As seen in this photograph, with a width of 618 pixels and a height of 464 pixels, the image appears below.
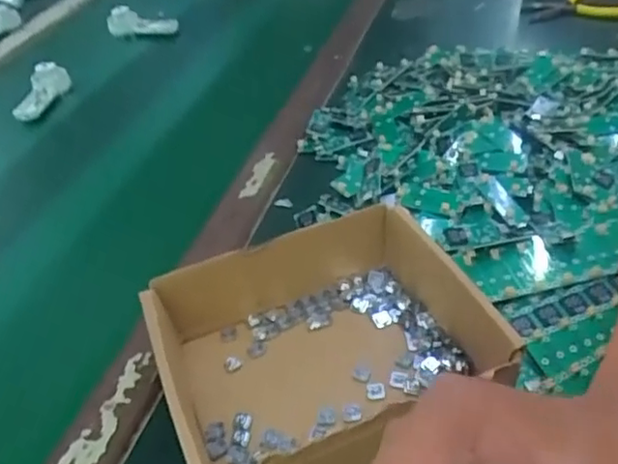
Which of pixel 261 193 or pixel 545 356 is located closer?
pixel 545 356

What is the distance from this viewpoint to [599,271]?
0.390 m

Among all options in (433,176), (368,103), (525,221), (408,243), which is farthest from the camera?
(368,103)

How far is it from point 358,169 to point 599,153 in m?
0.190

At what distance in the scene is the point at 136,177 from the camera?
0.788 metres

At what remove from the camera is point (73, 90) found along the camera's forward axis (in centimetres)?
71.7

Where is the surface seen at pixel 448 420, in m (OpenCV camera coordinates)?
(0.034, 0.046, 0.153)

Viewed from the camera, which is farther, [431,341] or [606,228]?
[606,228]

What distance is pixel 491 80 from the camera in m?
0.578

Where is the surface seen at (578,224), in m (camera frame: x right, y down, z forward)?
(0.187, -0.005, 0.430)

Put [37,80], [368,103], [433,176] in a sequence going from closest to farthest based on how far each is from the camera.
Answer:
[433,176] → [368,103] → [37,80]

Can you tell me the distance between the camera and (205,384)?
1.217 feet

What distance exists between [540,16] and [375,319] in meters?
0.498

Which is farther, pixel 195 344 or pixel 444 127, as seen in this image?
pixel 444 127

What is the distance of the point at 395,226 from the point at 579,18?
464mm

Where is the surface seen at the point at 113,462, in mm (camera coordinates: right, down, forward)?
(-104, 123, 344)

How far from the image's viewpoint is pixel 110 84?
29.17 inches

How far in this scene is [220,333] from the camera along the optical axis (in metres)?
0.396

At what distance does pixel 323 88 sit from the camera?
61.1 centimetres

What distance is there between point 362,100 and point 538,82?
163 mm

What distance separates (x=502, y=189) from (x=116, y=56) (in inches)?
21.85

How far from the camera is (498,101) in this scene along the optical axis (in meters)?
0.549

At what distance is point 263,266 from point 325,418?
10.0 cm
